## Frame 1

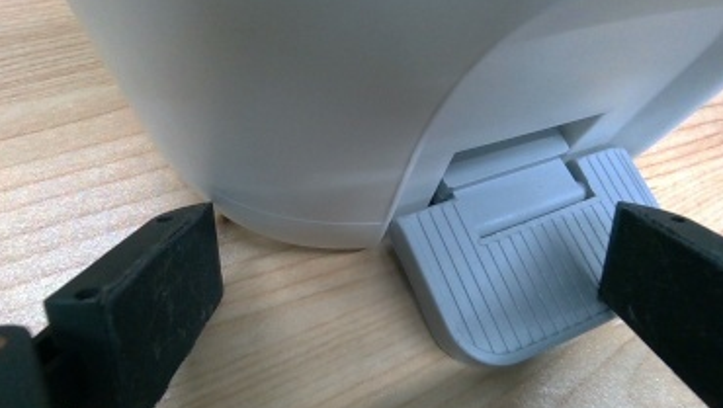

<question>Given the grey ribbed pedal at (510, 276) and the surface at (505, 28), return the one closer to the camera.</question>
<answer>The surface at (505, 28).</answer>
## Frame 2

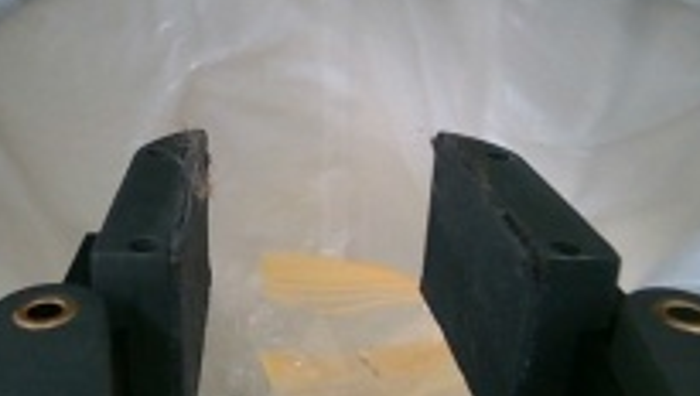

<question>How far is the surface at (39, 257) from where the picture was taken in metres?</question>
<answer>0.239 m.</answer>
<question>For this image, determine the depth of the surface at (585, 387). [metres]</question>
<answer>0.082 m.</answer>
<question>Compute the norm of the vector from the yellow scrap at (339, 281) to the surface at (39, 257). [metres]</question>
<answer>0.157 m.</answer>
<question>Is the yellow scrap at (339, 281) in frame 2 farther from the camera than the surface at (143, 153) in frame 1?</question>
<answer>Yes.</answer>
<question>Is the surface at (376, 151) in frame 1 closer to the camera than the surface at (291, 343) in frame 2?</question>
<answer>Yes.</answer>
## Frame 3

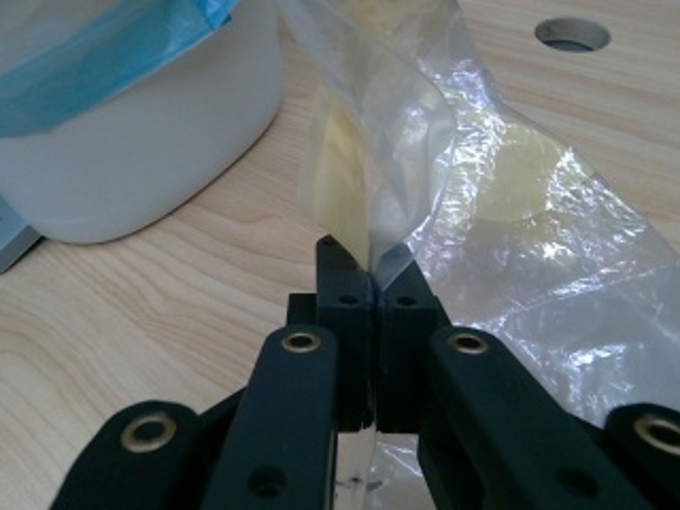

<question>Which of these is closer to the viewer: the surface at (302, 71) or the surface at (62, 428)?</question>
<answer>The surface at (62, 428).</answer>
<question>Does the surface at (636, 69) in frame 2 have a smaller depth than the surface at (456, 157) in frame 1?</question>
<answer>No.</answer>
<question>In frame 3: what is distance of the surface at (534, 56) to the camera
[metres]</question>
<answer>0.317 m.</answer>
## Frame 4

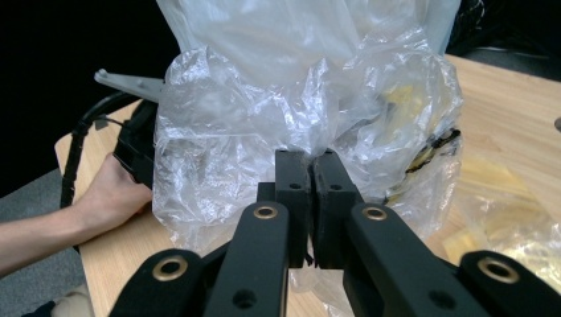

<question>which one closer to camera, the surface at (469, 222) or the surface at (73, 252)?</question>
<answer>The surface at (469, 222).</answer>
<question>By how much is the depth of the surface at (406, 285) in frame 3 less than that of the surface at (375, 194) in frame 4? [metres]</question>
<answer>0.035 m.</answer>
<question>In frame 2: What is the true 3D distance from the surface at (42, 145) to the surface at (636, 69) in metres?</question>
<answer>0.177 m.</answer>
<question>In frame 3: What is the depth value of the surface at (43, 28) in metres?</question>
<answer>0.144 m.</answer>
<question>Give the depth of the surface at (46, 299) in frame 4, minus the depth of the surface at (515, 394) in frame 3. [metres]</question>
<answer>0.892 m.</answer>
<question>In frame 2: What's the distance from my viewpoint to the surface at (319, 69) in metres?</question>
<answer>0.291 m.</answer>
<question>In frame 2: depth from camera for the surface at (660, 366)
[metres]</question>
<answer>0.068 m.</answer>
